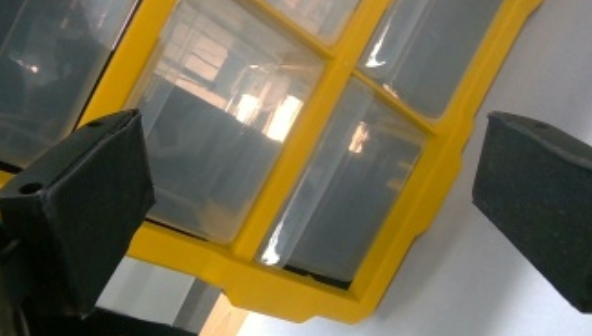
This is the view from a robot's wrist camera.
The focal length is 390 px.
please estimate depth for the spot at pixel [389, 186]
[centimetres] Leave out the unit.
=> 25.5
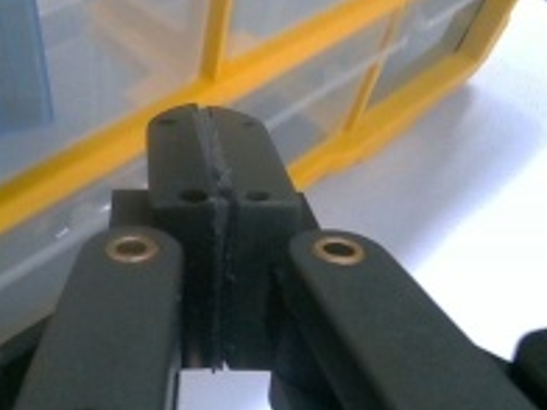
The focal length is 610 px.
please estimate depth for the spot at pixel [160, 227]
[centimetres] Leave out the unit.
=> 9.4
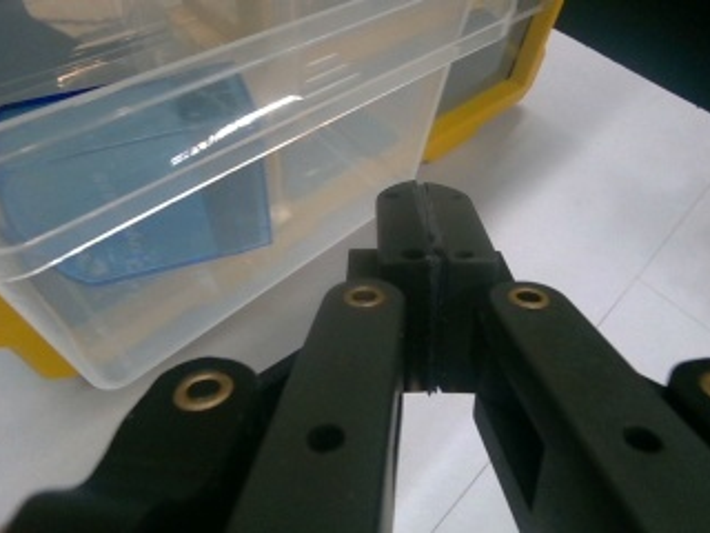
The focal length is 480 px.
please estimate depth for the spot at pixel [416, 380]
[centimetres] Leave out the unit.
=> 9.6
